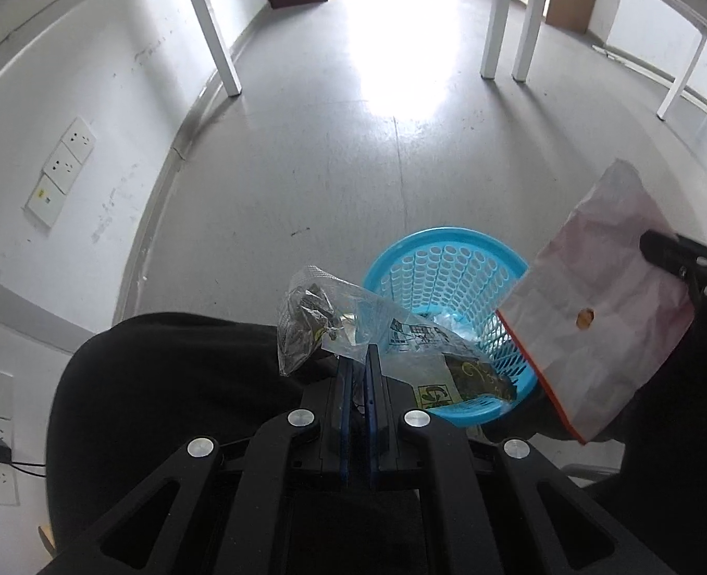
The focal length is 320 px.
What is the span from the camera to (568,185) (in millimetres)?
764

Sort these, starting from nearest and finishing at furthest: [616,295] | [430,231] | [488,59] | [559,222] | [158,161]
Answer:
[616,295], [430,231], [559,222], [158,161], [488,59]

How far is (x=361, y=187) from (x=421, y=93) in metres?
0.505

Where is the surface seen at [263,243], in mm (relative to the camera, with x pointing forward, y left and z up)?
(756, 220, 106)

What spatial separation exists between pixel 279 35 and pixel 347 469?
1907mm

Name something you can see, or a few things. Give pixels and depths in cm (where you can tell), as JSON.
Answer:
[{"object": "grey floor", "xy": [352, 143], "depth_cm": 87.1}, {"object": "blue perforated basket", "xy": [449, 268], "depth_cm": 50.7}, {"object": "clear plastic wrapper", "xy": [352, 330]}]

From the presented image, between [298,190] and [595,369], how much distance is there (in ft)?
2.586

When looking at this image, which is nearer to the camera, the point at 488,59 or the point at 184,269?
the point at 184,269

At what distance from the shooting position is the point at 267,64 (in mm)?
1146

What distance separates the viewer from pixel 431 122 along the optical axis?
0.890m

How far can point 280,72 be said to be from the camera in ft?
3.600

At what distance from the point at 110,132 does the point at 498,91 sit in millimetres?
1280

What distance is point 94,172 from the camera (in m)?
0.535

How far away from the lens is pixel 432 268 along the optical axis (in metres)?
0.509

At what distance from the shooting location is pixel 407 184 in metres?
0.794

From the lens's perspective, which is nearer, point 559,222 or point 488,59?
point 559,222

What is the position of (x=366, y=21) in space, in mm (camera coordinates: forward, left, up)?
(1298, -64, 1449)

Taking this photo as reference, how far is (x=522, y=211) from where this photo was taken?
2.420 ft
